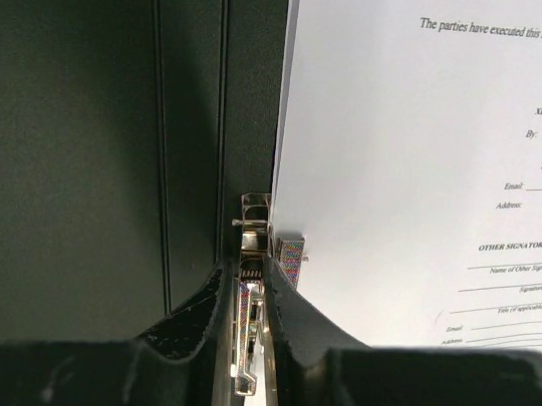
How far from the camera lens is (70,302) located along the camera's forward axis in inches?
6.60

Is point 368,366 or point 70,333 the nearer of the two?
point 368,366

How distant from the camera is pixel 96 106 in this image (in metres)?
0.136

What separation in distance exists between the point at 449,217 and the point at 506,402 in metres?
0.158

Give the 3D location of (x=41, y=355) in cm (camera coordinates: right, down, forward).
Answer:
(-1.9, 1.3, 3.2)

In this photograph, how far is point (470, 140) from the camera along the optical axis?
0.528 ft

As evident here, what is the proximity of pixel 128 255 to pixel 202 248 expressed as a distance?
0.100 feet

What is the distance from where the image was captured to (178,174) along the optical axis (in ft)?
0.496

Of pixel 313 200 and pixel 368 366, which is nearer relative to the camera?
pixel 368 366

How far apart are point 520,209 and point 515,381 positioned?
178mm

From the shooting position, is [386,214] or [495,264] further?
[495,264]

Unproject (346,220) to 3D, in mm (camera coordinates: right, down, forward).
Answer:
(33, 7, 171)

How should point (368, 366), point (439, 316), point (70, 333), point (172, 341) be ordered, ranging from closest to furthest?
point (368, 366) → point (172, 341) → point (70, 333) → point (439, 316)

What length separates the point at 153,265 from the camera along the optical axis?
6.55 inches

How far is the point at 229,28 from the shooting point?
0.435 feet

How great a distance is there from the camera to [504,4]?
144mm

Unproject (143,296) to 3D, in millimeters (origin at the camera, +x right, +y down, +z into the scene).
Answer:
(-57, 42, 172)

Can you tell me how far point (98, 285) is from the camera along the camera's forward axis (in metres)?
0.166

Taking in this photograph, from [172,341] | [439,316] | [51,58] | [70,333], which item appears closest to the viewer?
[172,341]

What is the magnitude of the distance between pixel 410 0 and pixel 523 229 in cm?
12.1

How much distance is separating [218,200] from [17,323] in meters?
0.108

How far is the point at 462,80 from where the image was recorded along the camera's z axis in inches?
5.94
